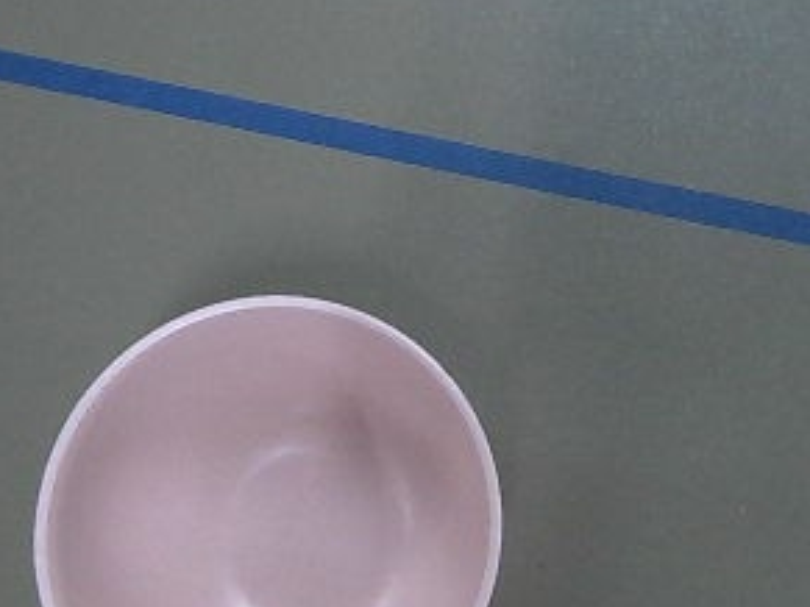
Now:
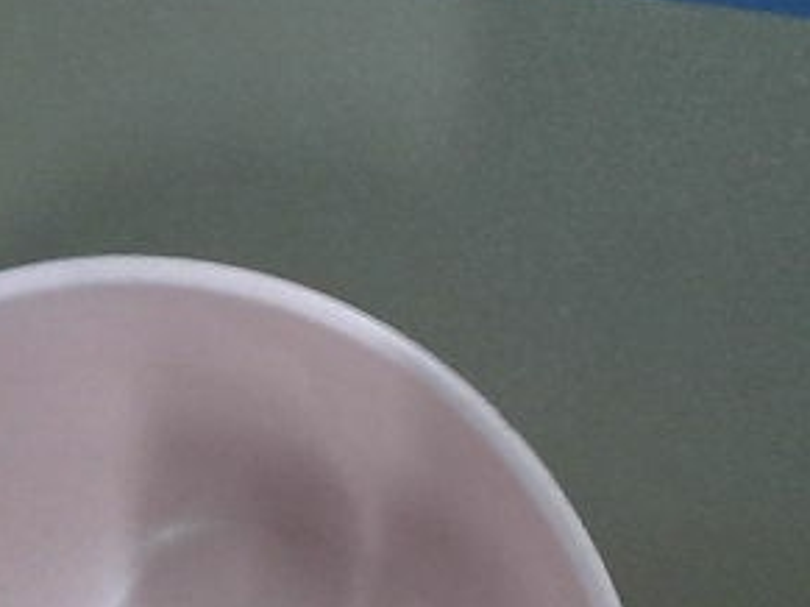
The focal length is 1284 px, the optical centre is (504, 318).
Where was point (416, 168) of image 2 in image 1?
[408, 268]
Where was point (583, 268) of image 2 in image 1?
[490, 322]
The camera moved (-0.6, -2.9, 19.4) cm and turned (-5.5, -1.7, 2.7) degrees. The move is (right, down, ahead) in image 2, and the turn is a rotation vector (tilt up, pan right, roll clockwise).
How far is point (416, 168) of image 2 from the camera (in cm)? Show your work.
Same point in image 1: (408, 268)
Lens distortion: small
Corrected for the turn = (408, 268) rotated by (5.5, 1.7, -2.7) degrees = (440, 148)
Parallax in x = 440 - 416 = 24 px
Pixels from centre = 440 - 504 = -64 px
Depth = (focal length * move right - pixels from centre * move ahead) / parallax = (1284 * (-0.6) - (-64) * 19.4) / 24 = (-770.4 - (-1241.6)) / 24 = 471.2 / 24 = 19.6 cm
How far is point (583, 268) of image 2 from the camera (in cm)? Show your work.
Same point in image 1: (490, 322)
Lens distortion: small
Corrected for the turn = (490, 322) rotated by (5.5, 1.7, -2.7) degrees = (525, 198)
Parallax in y = 198 - 268 = -70 px
Pixels from centre = 198 - 318 = -120 px
Depth = (focal length * move down - pixels from centre * move ahead) / parallax = (1284 * (-2.9) - (-120) * 19.4) / (-70) = (-3723.6 - (-2328)) / (-70) = -1395.6 / (-70) = 19.9 cm
